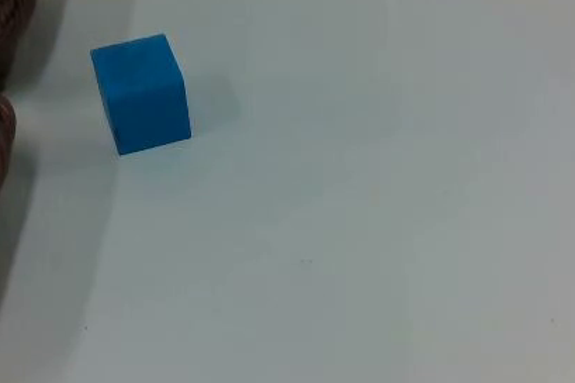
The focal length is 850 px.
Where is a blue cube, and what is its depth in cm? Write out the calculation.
Position in the image: (142, 92)
Edges: (130, 41), (157, 146)
Size in pixels = sqrt((157 - 130)^2 + (146 - 41)^2) = 108 px
Real size ≈ 6.8 cm
Distance = focal length * real size / size in pixels = 850 * 6.8 / 108 = 53.5 cm
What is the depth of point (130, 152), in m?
0.55
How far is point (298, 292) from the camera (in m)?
0.47
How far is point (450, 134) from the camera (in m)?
0.55
